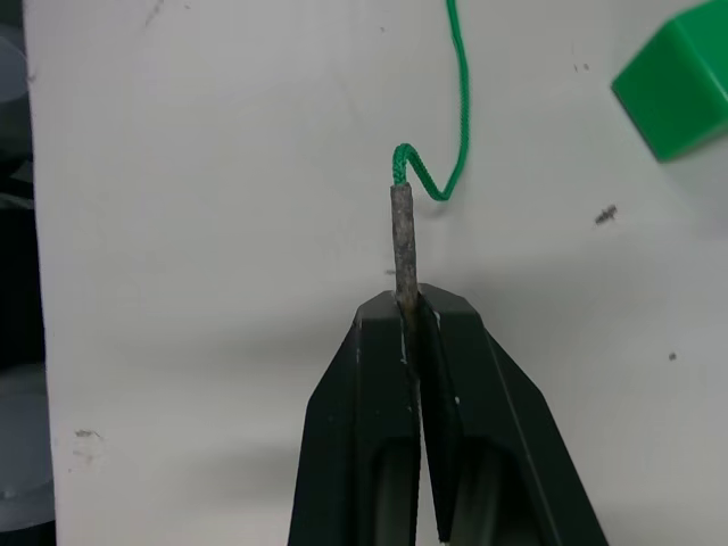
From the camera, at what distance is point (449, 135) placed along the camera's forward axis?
133 mm

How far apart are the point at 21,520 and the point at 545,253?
289 millimetres

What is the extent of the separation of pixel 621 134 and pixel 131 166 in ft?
0.488

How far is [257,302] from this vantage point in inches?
5.00

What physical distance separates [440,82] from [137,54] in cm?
9.9

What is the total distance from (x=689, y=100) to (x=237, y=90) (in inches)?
4.94

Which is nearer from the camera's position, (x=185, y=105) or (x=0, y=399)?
(x=185, y=105)

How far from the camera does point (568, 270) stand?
0.124 meters

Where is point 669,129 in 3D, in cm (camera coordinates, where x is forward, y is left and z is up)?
(11.9, -8.2, 3.8)

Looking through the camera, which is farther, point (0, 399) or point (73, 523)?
point (0, 399)

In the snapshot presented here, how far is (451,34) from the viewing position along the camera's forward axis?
139 millimetres

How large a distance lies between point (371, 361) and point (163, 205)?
96 millimetres

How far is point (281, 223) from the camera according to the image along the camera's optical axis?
0.131m

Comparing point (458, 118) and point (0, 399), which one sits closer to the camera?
point (458, 118)

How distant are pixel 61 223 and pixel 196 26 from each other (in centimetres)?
7.6

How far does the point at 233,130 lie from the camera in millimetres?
137

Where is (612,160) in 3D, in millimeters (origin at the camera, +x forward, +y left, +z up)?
(130, -73, 32)

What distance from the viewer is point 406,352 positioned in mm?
71

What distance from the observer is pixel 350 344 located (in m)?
0.076

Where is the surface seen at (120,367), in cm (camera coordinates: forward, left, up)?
(12.6, 7.0, -2.8)

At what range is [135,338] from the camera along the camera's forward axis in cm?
12.7
